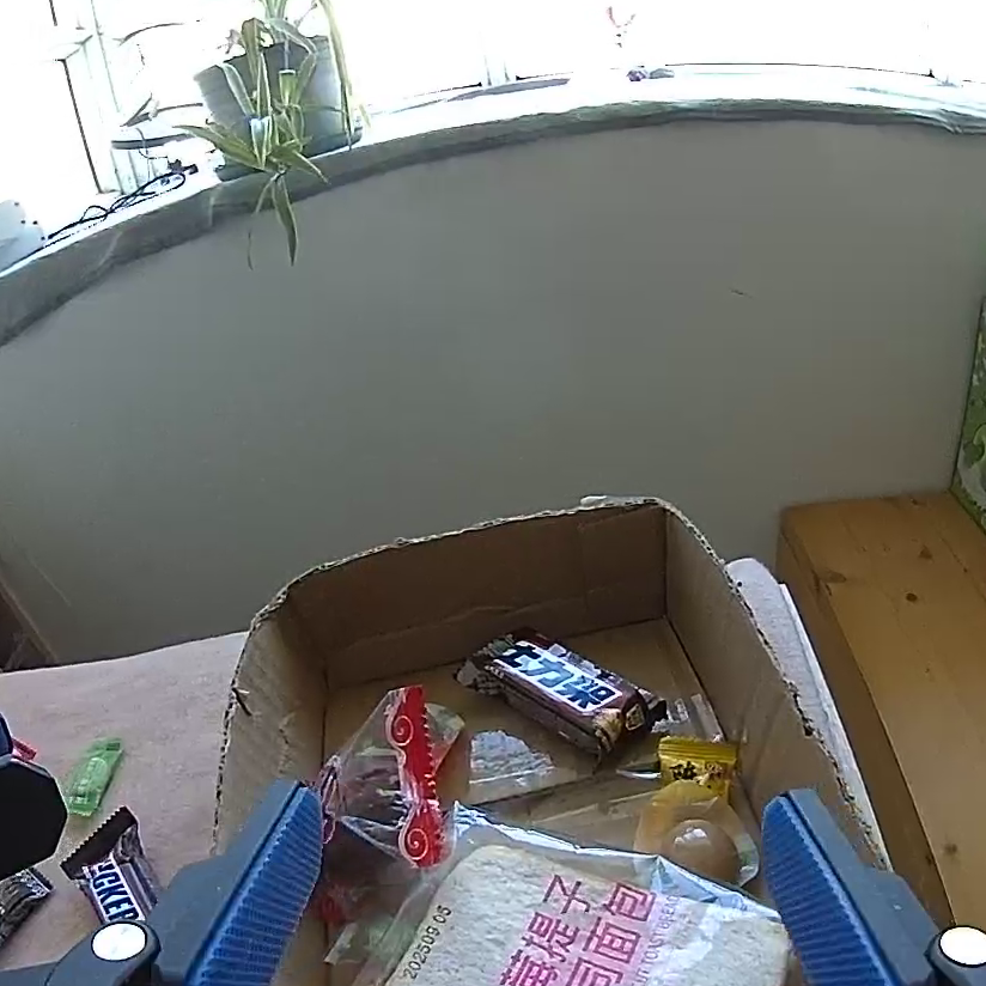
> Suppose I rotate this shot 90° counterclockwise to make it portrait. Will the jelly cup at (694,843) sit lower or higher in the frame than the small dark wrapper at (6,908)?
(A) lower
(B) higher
(B)
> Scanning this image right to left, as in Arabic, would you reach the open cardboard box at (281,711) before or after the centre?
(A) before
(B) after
(B)
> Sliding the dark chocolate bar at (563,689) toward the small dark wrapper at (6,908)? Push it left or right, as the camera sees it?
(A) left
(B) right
(A)
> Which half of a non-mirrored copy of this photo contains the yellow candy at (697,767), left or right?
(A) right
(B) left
(A)
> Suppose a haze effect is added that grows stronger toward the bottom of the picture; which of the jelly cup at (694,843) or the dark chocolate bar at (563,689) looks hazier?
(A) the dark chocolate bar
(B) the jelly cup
(B)
